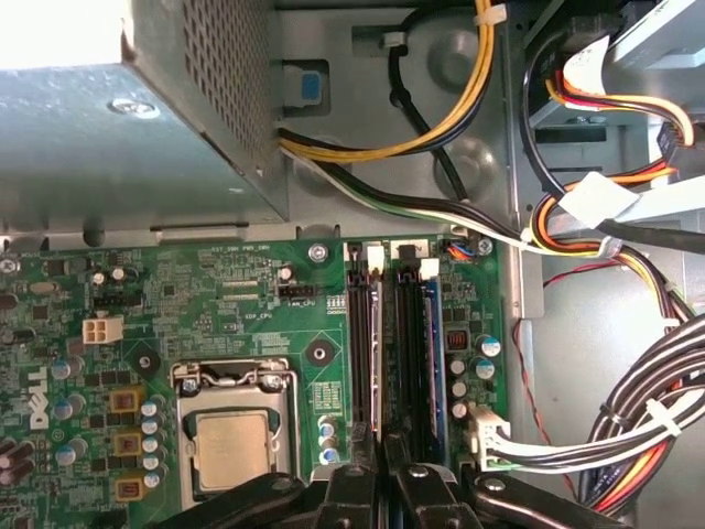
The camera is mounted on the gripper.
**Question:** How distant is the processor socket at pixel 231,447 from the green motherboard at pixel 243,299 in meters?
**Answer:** 0.063 metres

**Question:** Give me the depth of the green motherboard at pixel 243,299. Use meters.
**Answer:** 0.190 metres

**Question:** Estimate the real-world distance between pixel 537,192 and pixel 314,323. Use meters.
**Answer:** 0.117 metres

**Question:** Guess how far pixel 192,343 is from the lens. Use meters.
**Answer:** 0.188 metres

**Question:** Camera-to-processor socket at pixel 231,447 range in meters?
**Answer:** 0.182 metres

